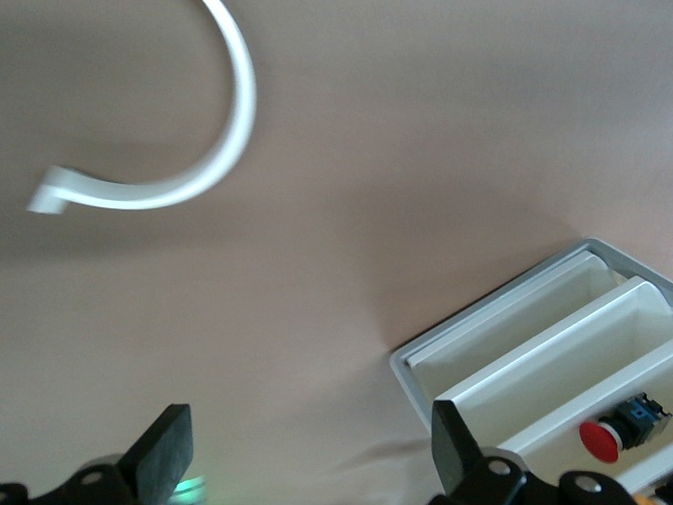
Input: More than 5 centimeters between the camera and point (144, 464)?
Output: yes
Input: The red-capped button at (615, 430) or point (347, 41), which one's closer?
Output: point (347, 41)
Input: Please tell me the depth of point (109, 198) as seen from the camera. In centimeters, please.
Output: 27.5 centimeters
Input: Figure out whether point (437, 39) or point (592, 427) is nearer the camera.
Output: point (437, 39)
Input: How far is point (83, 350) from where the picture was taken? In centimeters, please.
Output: 35.6 centimeters
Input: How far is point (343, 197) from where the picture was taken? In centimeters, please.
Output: 35.4 centimeters
